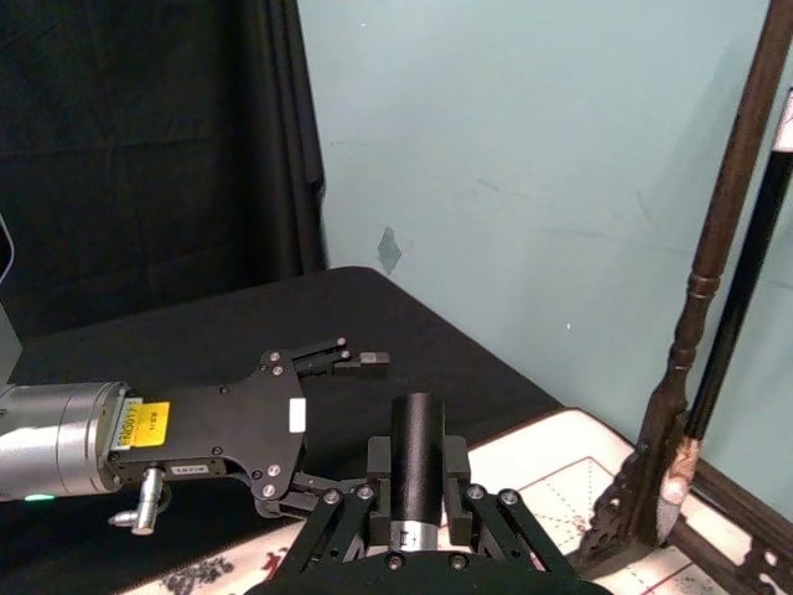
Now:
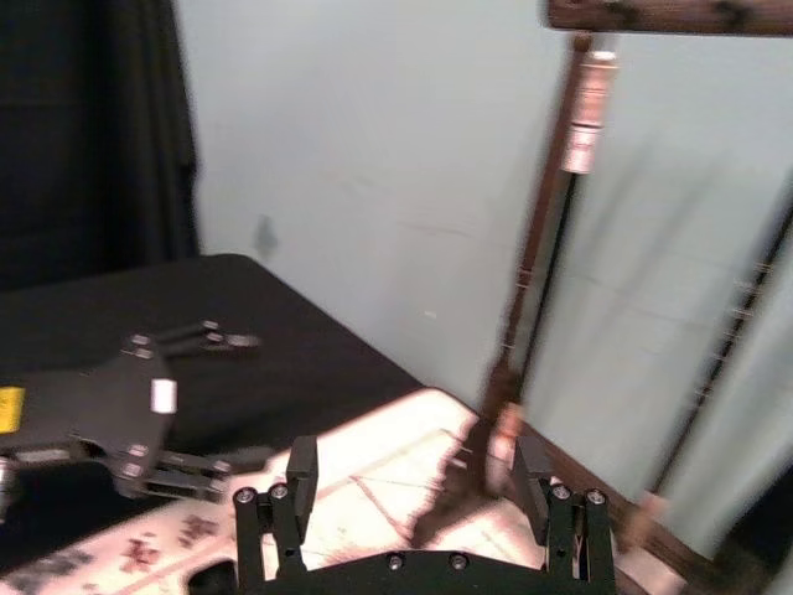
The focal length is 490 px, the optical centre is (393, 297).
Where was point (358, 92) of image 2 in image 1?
[484, 92]
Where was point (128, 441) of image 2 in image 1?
[266, 462]
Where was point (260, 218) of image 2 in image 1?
[384, 230]
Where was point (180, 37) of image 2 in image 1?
[306, 63]
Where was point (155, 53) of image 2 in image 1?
[284, 80]
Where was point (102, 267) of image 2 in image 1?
[241, 283]
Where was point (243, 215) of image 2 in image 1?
[367, 228]
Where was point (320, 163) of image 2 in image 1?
[443, 170]
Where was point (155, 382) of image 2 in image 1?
[291, 402]
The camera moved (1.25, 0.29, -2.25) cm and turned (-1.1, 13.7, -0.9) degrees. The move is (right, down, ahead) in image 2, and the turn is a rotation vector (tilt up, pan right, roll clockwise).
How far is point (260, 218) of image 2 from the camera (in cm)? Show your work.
Same point in image 1: (384, 230)
Lens distortion: small
Corrected for the turn = (384, 230) rotated by (1.1, -13.7, 0.9) degrees = (265, 217)
Disparity in x = 265 - 260 = 5 px, too small to triangulate
Depth: about 69.7 cm
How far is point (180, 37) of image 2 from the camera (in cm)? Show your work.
Same point in image 1: (306, 63)
Lens distortion: small
Corrected for the turn = (306, 63) rotated by (1.1, -13.7, 0.9) degrees = (180, 31)
Disparity in y = 31 - 37 = -6 px, too small to triangulate
Depth: about 75.0 cm
